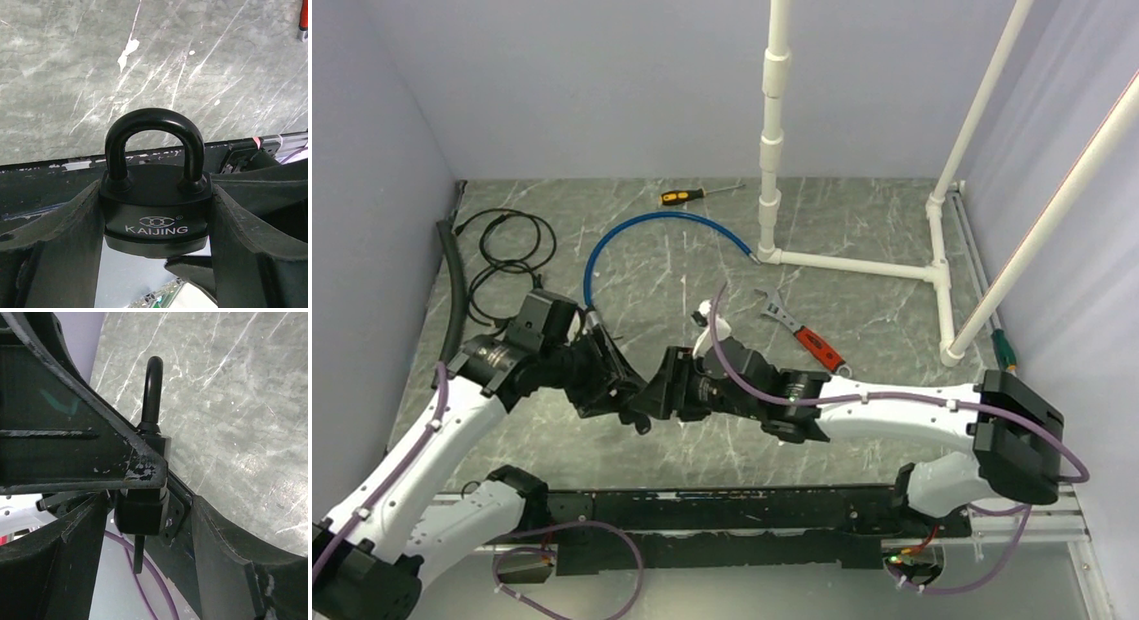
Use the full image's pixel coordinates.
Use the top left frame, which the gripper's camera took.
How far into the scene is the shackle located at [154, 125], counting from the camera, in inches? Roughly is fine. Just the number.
4
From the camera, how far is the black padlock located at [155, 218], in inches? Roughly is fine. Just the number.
5
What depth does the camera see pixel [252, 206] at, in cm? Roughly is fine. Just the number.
18
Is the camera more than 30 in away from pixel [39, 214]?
no
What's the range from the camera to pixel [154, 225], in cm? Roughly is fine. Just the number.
12
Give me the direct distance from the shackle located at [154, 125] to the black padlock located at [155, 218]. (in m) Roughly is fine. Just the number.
0.04
